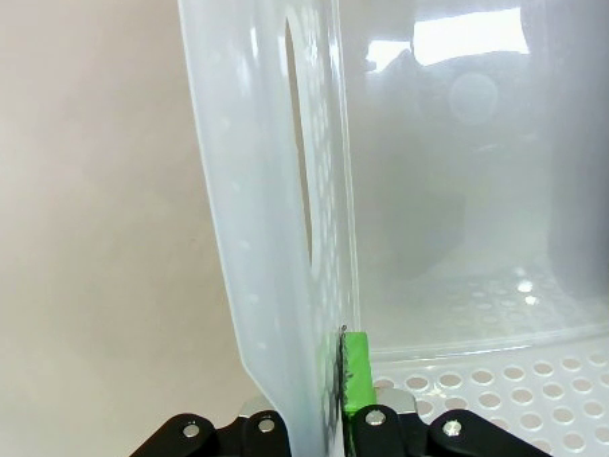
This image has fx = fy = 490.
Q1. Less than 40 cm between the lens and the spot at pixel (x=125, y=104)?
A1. yes

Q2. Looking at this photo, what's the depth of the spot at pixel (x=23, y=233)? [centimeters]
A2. 19.5 cm

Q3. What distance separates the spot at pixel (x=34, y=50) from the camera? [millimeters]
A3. 160 mm

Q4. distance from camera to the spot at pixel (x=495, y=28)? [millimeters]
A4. 173 mm

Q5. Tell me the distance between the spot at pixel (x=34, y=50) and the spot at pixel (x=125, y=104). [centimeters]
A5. 4.7 cm

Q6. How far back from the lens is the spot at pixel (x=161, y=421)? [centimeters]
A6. 23.1 cm

